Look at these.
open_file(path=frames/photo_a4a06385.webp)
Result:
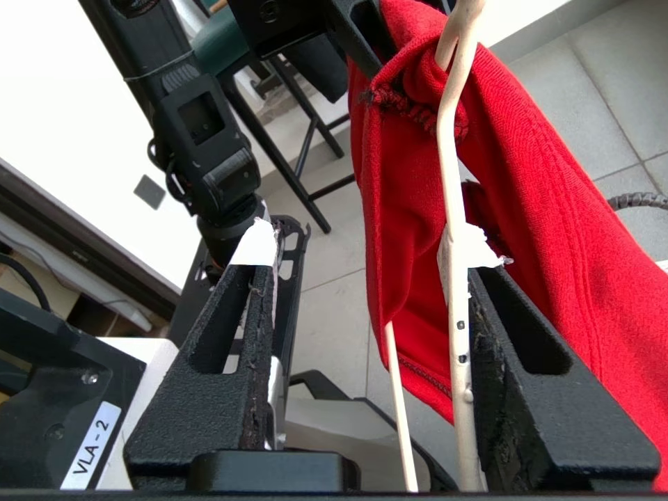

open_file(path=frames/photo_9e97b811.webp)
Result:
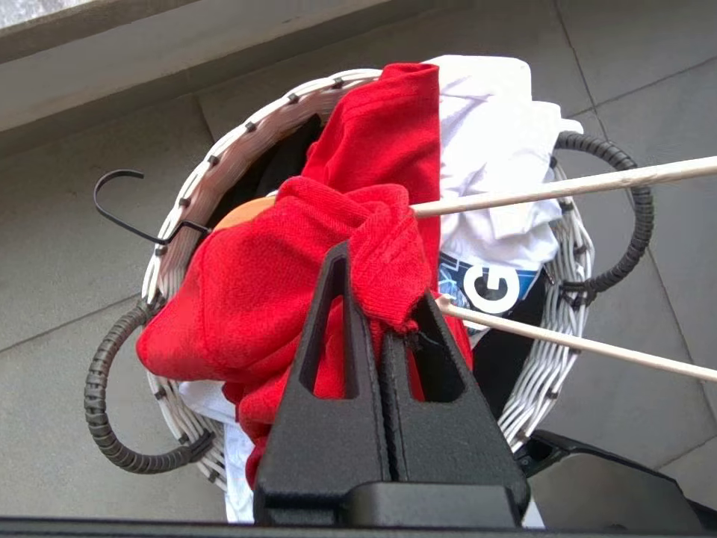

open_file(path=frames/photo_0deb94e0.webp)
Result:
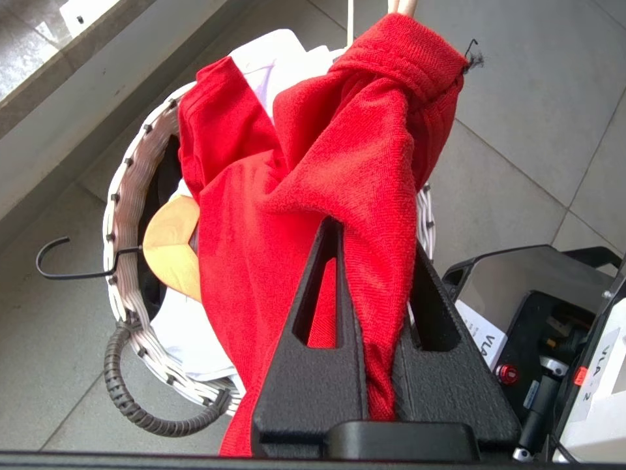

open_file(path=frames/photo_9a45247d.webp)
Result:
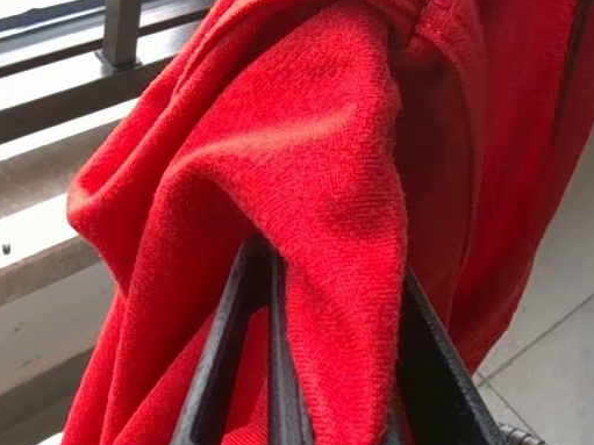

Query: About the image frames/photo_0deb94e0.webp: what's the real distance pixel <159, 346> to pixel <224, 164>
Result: 0.197 meters.
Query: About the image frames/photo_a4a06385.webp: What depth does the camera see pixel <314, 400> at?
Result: 0.689 meters.
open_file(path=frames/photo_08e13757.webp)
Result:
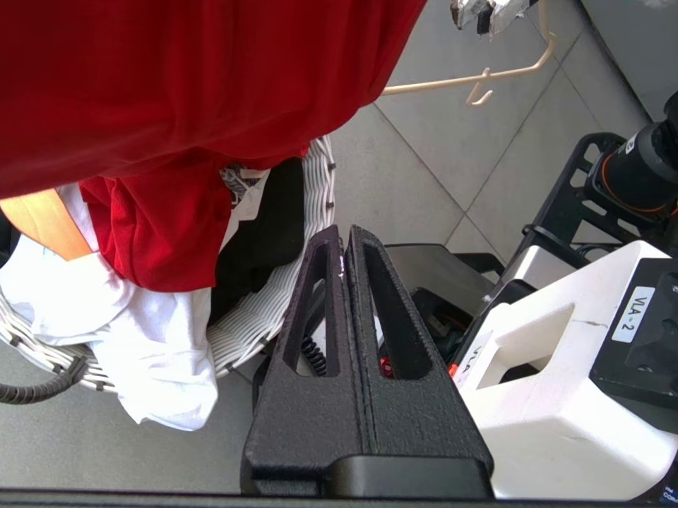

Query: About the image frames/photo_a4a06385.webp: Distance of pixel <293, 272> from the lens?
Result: 0.576 meters.
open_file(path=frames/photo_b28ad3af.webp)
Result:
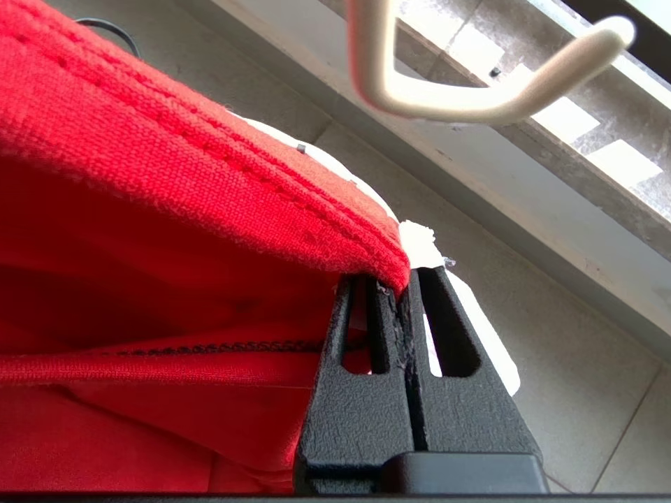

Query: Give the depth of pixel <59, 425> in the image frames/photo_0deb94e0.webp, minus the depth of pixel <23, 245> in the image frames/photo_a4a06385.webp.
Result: -0.552 meters.
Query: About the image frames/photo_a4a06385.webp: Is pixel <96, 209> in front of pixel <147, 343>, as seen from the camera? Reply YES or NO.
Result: NO.
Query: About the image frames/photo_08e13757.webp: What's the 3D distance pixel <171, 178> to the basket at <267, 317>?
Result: 0.215 meters.
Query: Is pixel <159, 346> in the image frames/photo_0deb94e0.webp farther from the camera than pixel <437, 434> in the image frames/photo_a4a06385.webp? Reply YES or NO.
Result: NO.
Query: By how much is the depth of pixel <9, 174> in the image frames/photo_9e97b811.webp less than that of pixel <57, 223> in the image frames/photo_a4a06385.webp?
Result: 0.606 meters.
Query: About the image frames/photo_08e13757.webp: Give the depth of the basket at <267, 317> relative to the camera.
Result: 0.497 meters.
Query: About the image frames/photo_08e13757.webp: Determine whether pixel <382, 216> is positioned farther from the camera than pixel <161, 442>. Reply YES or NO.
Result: YES.
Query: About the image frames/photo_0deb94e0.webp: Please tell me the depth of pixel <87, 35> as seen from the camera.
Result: 0.522 meters.
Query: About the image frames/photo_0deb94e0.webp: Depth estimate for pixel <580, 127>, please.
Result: 1.055 meters.
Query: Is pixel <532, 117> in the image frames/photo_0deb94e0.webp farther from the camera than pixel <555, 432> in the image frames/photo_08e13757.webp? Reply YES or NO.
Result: YES.
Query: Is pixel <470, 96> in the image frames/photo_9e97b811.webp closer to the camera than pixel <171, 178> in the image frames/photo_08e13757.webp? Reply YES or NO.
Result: NO.
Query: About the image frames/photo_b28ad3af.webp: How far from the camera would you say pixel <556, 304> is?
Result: 0.651 meters.
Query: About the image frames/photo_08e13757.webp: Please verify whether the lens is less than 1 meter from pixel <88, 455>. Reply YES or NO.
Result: YES.
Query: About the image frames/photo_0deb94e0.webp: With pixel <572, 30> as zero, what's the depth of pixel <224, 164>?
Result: -0.706 meters.
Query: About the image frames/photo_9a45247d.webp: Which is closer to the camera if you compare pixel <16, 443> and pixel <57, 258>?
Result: Pixel <57, 258>.
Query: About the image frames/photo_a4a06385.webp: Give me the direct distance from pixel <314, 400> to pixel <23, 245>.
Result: 1.015 meters.
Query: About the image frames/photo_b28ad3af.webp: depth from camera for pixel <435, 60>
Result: 0.383 meters.
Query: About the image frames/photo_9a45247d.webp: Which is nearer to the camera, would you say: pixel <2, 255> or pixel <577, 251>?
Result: Pixel <2, 255>.
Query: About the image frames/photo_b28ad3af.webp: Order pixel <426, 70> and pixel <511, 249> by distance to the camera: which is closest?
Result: Pixel <426, 70>.
